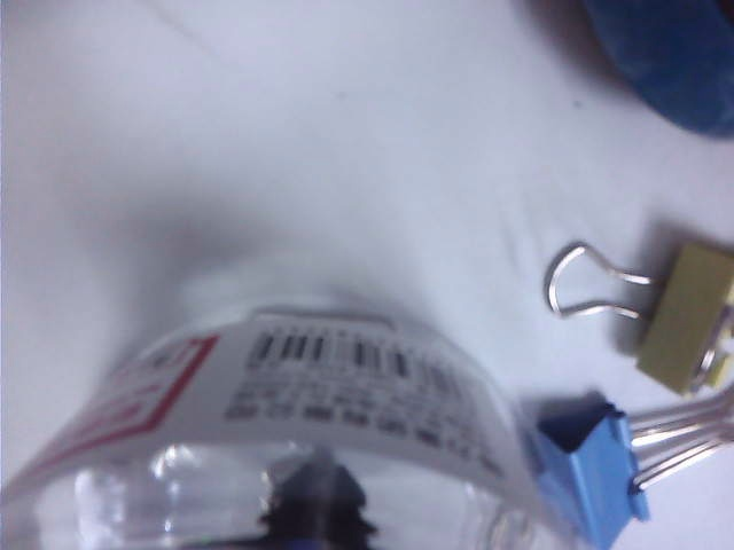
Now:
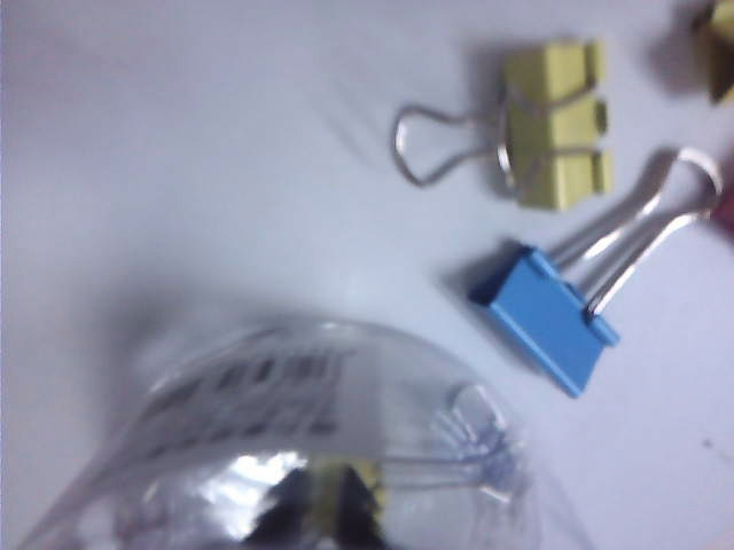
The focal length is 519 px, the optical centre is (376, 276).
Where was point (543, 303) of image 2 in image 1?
[609, 463]
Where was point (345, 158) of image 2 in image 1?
[501, 261]
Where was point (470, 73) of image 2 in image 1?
[647, 241]
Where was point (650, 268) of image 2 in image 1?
[697, 463]
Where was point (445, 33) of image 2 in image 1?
[646, 198]
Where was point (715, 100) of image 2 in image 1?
out of view
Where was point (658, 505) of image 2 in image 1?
out of view
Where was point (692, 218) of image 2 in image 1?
out of view
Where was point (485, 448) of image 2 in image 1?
out of view
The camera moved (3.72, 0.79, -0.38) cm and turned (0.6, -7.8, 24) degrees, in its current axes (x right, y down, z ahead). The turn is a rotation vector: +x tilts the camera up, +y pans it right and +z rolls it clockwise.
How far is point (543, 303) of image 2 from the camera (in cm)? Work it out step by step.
In image 1: (609, 463)
Lens distortion: small
Corrected for the turn = (609, 463) rotated by (-0.6, 7.8, -24) degrees = (763, 349)
Parallax in x = 763 − 543 = 220 px
Pixels from centre = 763 − 376 = 387 px
Depth = (focal length × move right − pixels from centre × move ahead) / parallax = (519 × 3.72 − 387 × (-0.38)) / 220 = (1930.68 − (-147.06)) / 220 = 2077.74 / 220 = 9.4 cm
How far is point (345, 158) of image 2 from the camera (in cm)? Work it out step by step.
In image 1: (501, 261)
Lens distortion: small
Corrected for the turn = (501, 261) rotated by (-0.6, 7.8, -24) degrees = (560, 199)
Parallax in x = 560 − 345 = 215 px
Pixels from centre = 560 − 376 = 184 px
Depth = (focal length × move right − pixels from centre × move ahead) / parallax = (519 × 3.72 − 184 × (-0.38)) / 215 = (1930.68 − (-69.92)) / 215 = 2000.6 / 215 = 9.3 cm
